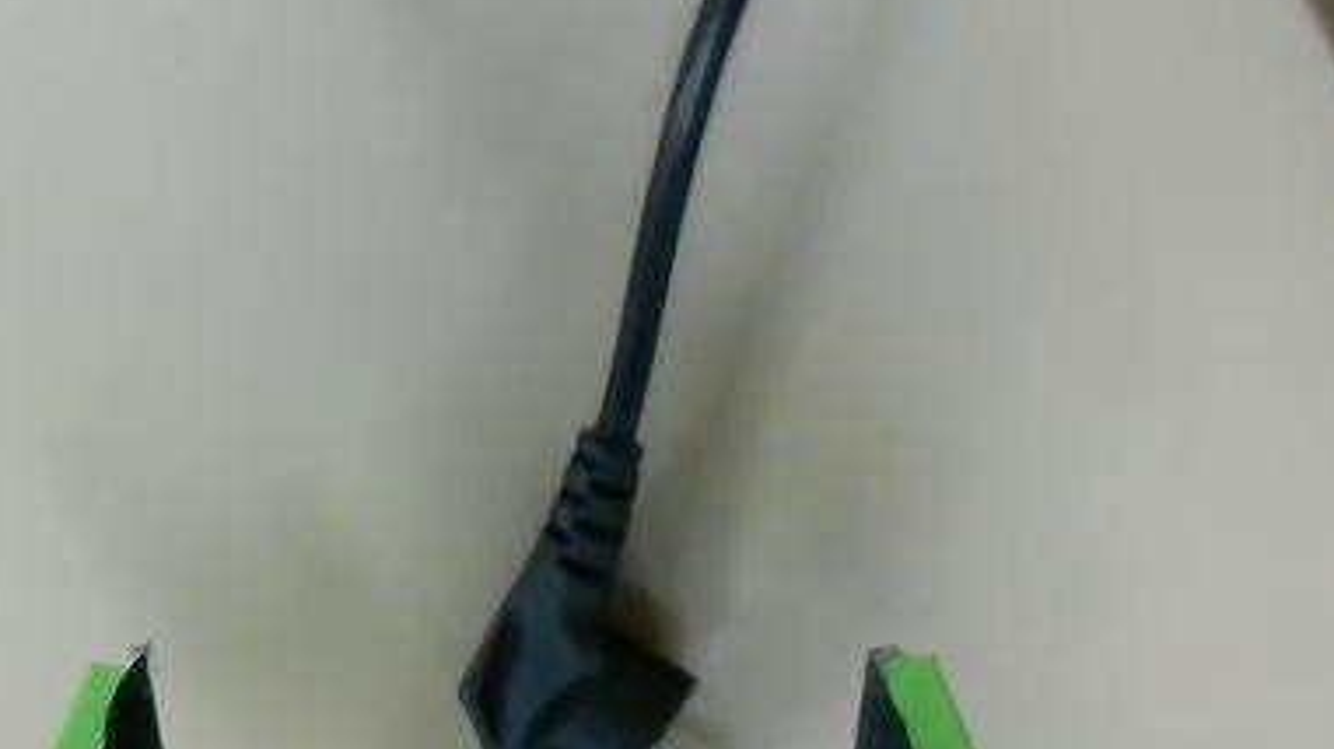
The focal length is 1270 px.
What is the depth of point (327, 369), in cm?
22.6
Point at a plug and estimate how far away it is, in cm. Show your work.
Location: (572, 708)
Edges: (462, 706), (647, 651)
Apparent size = √((647 - 462)² + (706 - 651)²) = 193 px
Physical size ≈ 3.2 cm
Distance from the camera = focal length × physical size / apparent size = 1270 × 3.2 / 193 = 21.1 cm
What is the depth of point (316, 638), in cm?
23.1
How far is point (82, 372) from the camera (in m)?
0.232
